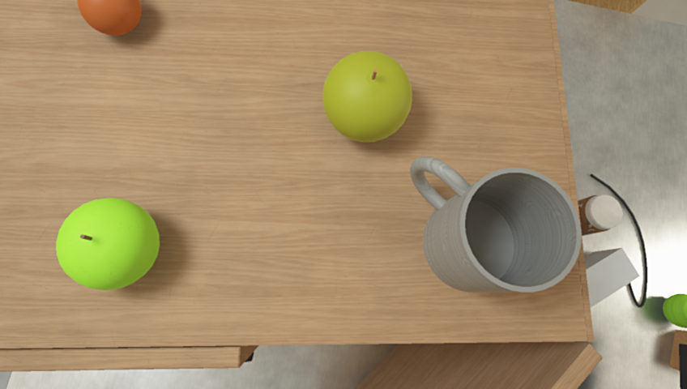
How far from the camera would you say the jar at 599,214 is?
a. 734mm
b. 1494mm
a
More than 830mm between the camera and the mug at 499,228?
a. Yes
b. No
b
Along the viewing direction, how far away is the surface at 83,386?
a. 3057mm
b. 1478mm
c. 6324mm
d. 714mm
d
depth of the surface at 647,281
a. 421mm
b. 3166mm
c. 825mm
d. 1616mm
c
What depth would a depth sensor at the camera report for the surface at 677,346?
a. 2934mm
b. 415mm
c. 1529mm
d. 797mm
d
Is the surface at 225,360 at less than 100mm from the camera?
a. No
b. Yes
a
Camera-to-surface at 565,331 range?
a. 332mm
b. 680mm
a
